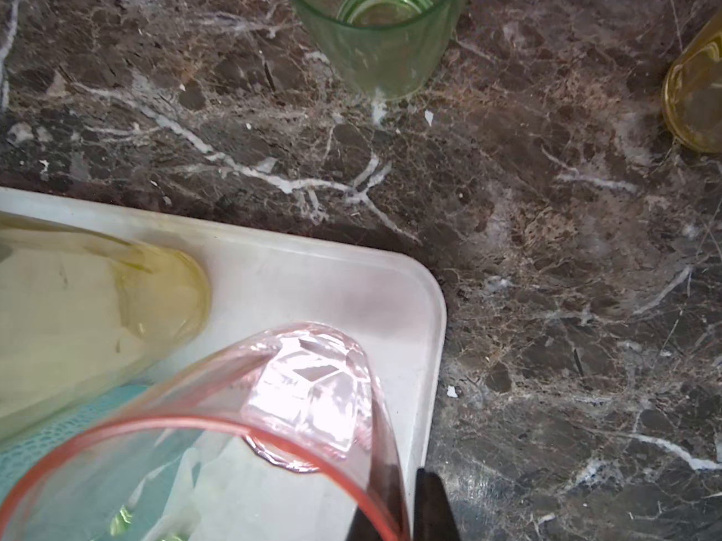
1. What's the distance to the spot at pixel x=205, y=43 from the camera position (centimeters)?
24.2
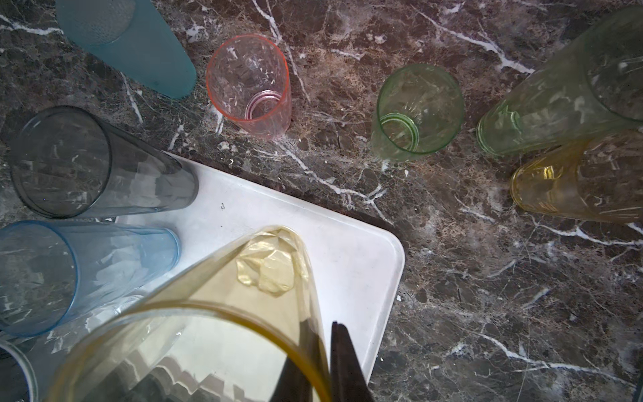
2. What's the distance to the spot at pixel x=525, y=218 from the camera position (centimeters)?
29.9
